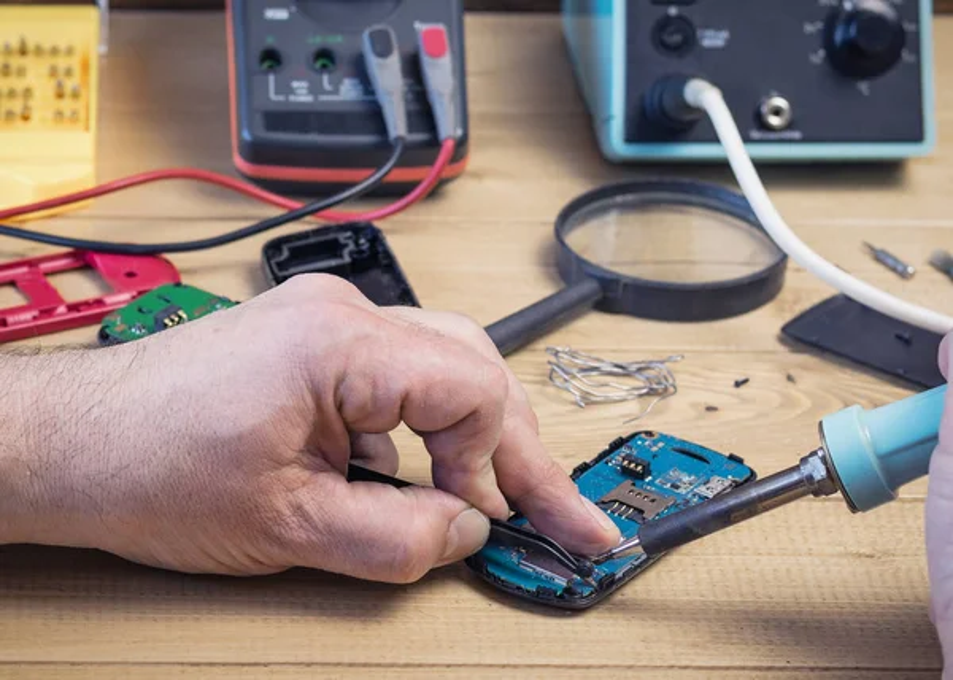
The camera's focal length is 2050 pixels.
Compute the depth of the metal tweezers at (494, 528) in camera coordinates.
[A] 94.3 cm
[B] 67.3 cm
B
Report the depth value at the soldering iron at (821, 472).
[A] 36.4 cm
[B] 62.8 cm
B
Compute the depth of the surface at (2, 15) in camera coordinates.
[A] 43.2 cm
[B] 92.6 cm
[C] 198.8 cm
B
